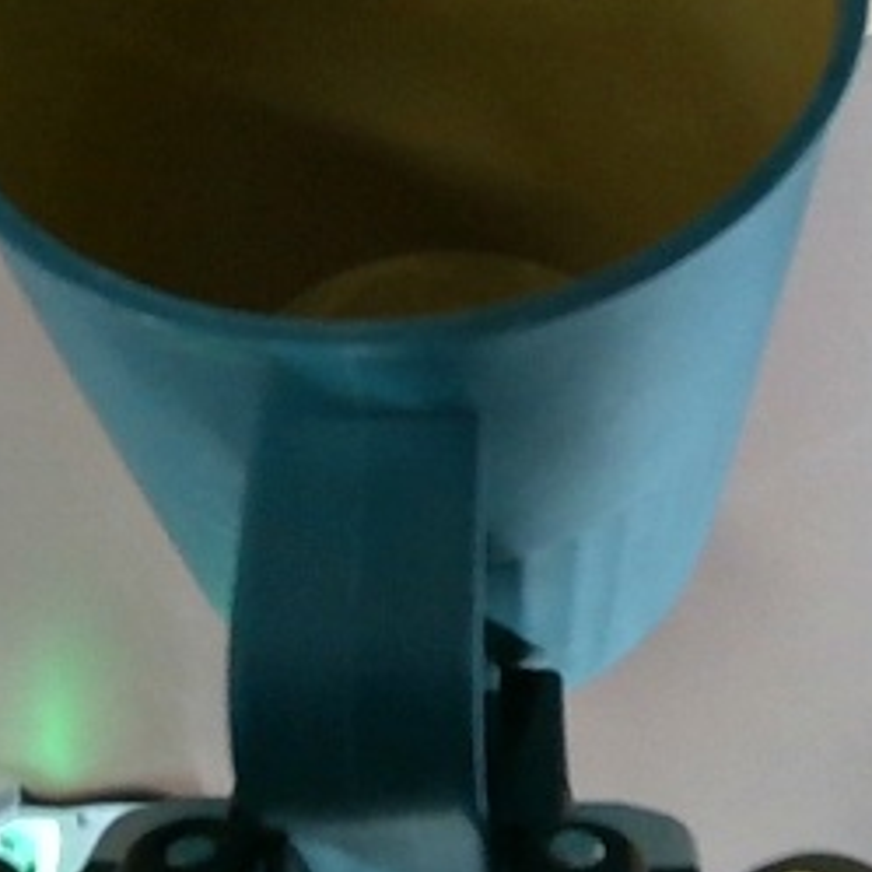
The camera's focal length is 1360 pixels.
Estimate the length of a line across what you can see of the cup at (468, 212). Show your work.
Physical span: about 7.1 cm
Opposite edges: (85, 397), (862, 23)
Apparent span = sqrt((862 - 85)^2 + (397 - 23)^2) = 862 px
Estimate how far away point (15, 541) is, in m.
0.684
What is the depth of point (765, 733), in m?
1.018
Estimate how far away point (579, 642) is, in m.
0.147
